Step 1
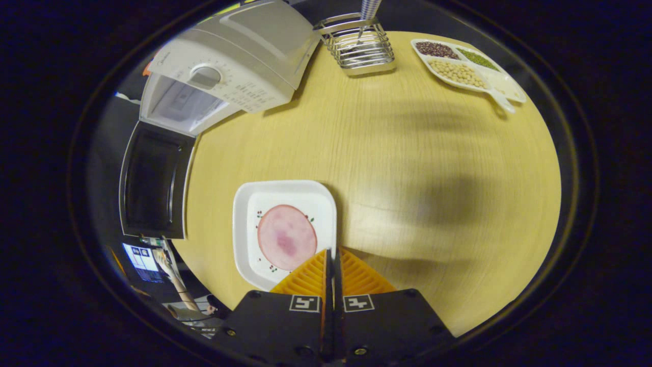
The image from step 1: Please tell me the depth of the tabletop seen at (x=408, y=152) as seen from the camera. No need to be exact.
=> About 13 cm.
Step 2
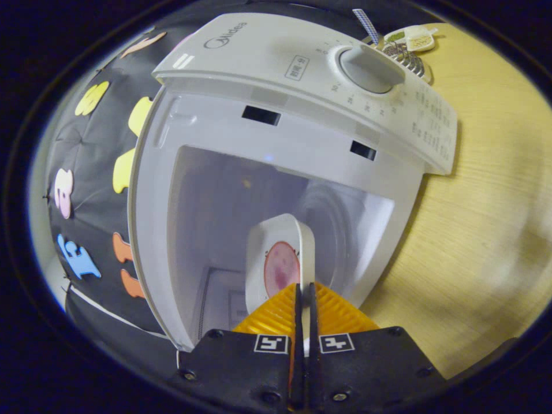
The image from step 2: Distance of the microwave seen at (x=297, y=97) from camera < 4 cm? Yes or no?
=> No.
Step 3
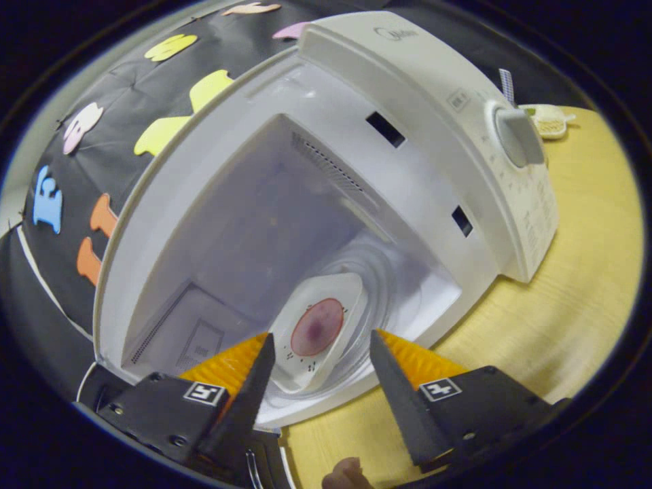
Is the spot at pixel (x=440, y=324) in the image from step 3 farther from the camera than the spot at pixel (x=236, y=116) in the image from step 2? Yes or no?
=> Yes.
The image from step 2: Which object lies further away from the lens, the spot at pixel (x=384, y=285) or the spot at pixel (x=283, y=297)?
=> The spot at pixel (x=384, y=285).
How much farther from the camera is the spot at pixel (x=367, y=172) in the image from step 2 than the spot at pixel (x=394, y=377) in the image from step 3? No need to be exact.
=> 4 cm.
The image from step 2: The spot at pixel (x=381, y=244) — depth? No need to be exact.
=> About 15 cm.
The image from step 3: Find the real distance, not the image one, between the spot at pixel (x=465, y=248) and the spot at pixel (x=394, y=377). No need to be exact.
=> About 10 cm.
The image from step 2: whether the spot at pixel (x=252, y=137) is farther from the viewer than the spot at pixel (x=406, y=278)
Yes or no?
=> No.
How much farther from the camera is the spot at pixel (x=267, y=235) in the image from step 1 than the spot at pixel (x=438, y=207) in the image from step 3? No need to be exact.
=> 6 cm.
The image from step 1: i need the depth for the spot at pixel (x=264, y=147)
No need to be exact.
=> About 21 cm.
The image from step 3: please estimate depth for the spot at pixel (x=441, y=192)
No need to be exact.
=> About 11 cm.
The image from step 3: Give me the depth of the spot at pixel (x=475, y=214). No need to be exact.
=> About 12 cm.
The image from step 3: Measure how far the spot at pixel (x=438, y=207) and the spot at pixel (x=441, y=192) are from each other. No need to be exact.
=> About 1 cm.
